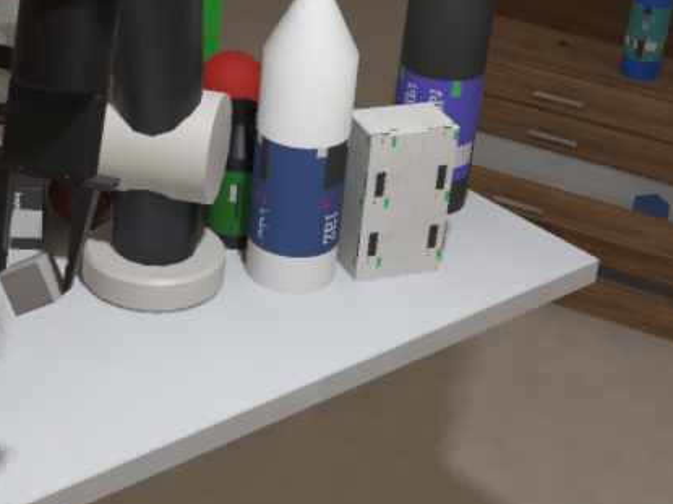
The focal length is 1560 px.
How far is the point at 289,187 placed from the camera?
56.96 inches

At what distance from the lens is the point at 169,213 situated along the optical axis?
1429 millimetres

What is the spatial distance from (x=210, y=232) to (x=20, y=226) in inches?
7.32

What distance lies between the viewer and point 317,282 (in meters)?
1.506

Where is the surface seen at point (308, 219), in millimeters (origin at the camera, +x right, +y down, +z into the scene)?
(-26, -30, 1464)

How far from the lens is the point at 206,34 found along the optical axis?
189.0 centimetres

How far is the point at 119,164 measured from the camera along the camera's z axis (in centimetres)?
139.4

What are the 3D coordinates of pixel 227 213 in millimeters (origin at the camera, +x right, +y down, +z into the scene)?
(-108, -39, 1547)

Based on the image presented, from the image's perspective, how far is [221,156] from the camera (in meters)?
1.447

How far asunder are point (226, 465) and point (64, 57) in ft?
5.415

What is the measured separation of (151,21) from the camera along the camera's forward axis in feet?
4.276

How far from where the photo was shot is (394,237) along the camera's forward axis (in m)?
1.526

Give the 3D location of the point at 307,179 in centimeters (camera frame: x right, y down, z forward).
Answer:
(-2.7, -6.7, 144.2)

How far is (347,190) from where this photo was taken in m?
1.522
